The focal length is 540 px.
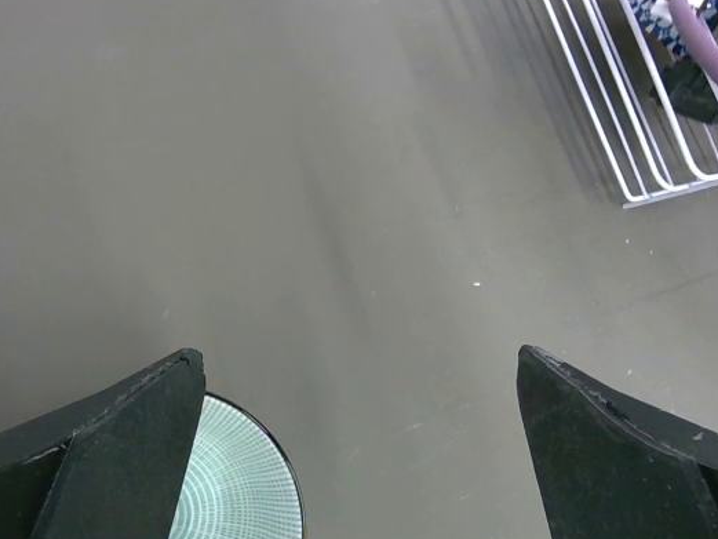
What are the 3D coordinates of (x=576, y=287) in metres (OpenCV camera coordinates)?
(0.142, 0.012, 0.351)

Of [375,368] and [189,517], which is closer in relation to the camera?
[189,517]

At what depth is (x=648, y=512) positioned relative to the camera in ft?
0.259

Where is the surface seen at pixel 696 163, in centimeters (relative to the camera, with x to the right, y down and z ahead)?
(26.4, -8.3, 42.2)

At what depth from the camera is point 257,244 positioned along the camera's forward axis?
28.9 cm

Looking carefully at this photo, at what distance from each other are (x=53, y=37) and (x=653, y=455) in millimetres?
329

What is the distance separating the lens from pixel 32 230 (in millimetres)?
255

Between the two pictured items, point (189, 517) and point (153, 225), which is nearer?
point (189, 517)

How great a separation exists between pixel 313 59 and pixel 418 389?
0.208m

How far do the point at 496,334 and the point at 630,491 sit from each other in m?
0.241

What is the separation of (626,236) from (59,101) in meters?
0.362

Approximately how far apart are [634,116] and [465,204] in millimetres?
174

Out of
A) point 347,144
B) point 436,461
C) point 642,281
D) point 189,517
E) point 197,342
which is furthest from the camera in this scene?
point 642,281

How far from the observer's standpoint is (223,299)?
275 mm

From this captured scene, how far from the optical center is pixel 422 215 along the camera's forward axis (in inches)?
12.91

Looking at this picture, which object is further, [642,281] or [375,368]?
[642,281]

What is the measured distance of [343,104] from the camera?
333 millimetres

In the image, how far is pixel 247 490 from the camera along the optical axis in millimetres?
220

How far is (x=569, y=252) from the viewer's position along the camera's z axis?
35.7 centimetres

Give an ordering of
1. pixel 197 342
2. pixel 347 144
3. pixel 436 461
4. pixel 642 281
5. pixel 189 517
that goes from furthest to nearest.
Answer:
1. pixel 642 281
2. pixel 347 144
3. pixel 436 461
4. pixel 197 342
5. pixel 189 517

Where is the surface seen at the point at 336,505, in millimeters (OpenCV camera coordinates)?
(-11, 118, 264)

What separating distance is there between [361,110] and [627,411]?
274 mm

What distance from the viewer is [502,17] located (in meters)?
0.400
